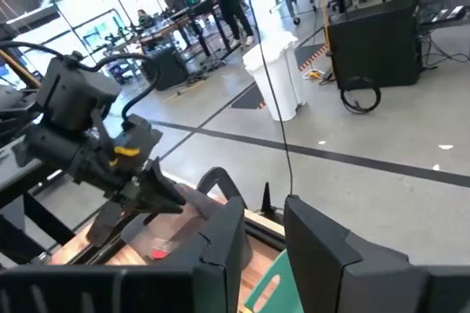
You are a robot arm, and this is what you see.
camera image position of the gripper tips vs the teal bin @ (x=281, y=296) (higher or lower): higher
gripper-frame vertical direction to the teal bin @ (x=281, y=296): down
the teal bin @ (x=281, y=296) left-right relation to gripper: right
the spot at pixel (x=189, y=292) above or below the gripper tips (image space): below
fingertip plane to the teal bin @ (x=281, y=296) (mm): 152
